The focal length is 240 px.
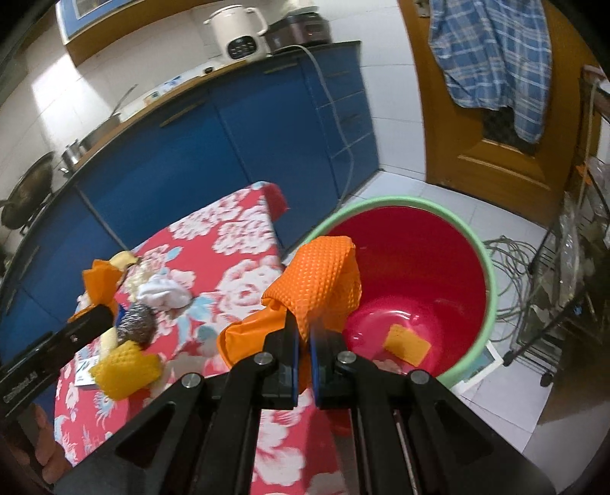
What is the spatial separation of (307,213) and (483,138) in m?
0.885

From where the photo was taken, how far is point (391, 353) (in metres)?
0.390

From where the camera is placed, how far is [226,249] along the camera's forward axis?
0.315 m

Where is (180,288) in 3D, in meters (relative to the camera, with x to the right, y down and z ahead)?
(-0.146, 0.043, 0.249)

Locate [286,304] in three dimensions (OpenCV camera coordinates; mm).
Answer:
(-8, 25, 110)

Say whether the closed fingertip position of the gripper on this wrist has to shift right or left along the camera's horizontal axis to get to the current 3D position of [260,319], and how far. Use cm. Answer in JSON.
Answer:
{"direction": "left", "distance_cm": 2.3}

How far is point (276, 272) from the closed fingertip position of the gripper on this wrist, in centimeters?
13.2

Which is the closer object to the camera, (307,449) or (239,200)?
(307,449)

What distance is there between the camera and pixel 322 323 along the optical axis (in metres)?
0.100

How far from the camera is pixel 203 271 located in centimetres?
29.9

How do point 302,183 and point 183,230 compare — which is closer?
point 183,230

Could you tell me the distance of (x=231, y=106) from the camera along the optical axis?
611 millimetres

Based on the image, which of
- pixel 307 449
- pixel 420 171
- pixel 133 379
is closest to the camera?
pixel 307 449

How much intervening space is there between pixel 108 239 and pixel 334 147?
3.133ft

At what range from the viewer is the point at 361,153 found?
111.9cm

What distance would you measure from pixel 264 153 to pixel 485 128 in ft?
3.029

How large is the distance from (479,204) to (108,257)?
4.994 feet

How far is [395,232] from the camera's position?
316 millimetres

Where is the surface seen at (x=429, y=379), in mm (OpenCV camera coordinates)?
(41, 42, 60)

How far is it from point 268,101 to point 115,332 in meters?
0.790

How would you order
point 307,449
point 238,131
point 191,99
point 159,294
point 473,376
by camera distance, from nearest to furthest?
point 307,449, point 159,294, point 473,376, point 191,99, point 238,131

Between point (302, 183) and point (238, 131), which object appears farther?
point (302, 183)

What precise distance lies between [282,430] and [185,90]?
74.6cm

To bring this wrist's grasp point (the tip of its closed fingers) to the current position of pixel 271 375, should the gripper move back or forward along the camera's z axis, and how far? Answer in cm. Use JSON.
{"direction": "back", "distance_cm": 5.7}

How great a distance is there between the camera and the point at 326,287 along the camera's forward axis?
112 mm

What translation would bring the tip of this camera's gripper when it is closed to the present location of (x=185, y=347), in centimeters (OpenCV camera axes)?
(-13.1, 6.8, 9.1)

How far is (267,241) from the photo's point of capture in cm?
29.9
